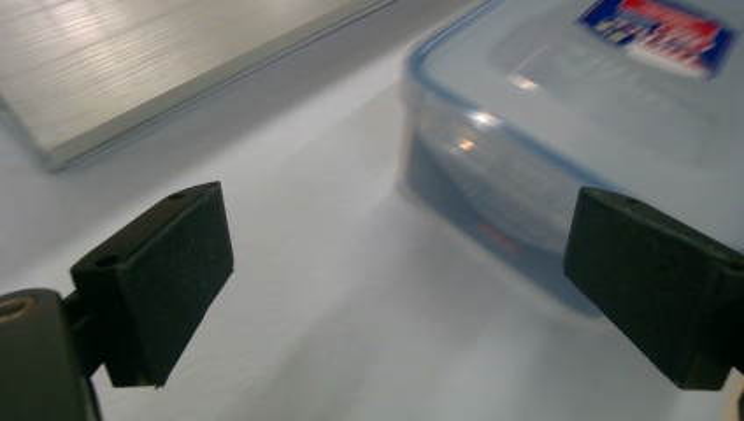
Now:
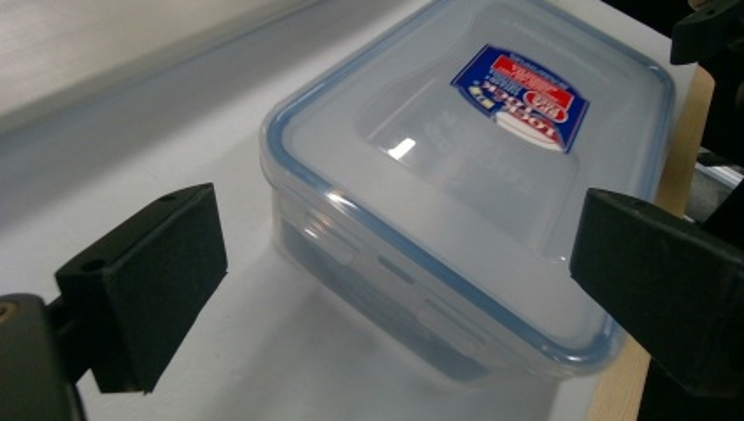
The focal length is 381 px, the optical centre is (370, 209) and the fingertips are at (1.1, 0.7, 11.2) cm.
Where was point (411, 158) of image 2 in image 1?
[544, 84]
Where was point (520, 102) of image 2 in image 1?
[654, 34]
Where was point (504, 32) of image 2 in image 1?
out of view
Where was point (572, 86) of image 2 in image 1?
[717, 18]
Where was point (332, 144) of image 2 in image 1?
[470, 71]
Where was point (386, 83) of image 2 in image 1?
[515, 22]
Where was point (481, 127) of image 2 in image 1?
[611, 57]
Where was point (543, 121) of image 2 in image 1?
[682, 52]
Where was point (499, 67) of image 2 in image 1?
[628, 6]
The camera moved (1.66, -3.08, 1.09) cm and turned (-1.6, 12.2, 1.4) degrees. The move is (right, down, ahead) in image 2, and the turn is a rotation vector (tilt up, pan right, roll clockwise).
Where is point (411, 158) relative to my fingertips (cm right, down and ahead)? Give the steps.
In image 1: (544, 84)
Lens distortion: small
With the camera's turn undone = (544, 84) rotated by (1.6, -12.2, -1.4) degrees = (452, 78)
Disparity in y = 78 - 158 = -80 px
Pixels from centre = 78 - 209 = -131 px
Depth = (focal length × move down - pixels from centre × move ahead) / disparity = (381 × (-3.08) - (-131) × 1.09) / (-80) = (-1173.48 - (-142.79)) / (-80) = -1030.69 / (-80) = 12.9 cm
Right of the camera = (x - centre x) × depth / focal length = (411 - 370) × 12.9 / 381 = 1.4 cm
Down from the camera = (y - centre y) × depth / focal length = (158 - 209) × 12.9 / 381 = -1.7 cm
Offset = (right, down, depth) - fingertips = (1.4, -1.7, 12.9) - (1.1, 0.7, 11.2) = (0.3, -2.4, 1.7) cm
Between the fingers? no
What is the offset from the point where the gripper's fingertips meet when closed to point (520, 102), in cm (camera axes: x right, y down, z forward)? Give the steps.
In image 1: (654, 34)
Lens distortion: small
With the camera's turn undone = (654, 34) rotated by (1.6, -12.2, -1.4) degrees = (542, 37)
Disparity in y = 37 - 102 = -65 px
Pixels from centre = 37 - 209 = -172 px
Depth = (focal length × move down - pixels from centre × move ahead) / disparity = (381 × (-3.08) - (-172) × 1.09) / (-65) = (-1173.48 - (-187.48)) / (-65) = -986 / (-65) = 15.2 cm
Right of the camera = (x - centre x) × depth / focal length = (520 - 370) × 15.2 / 381 = 6.0 cm
Down from the camera = (y - centre y) × depth / focal length = (102 - 209) × 15.2 / 381 = -4.3 cm
Offset = (right, down, depth) - fingertips = (6.0, -4.3, 15.2) - (1.1, 0.7, 11.2) = (4.9, -5.0, 4.0) cm
Between the fingers? no
